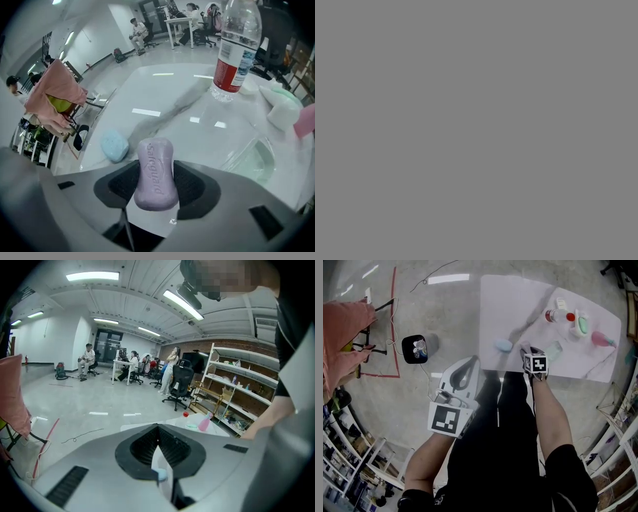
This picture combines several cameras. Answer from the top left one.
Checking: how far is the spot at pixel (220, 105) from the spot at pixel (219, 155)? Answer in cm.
11.1 cm
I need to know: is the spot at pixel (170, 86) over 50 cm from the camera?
no
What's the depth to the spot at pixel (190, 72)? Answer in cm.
22.5 cm
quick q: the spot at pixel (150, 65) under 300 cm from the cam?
yes
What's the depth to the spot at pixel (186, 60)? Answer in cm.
108.2 cm
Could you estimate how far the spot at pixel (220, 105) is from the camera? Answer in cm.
15.0 cm
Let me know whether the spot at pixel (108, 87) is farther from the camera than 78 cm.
yes
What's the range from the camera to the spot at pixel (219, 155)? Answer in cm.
11.3 cm
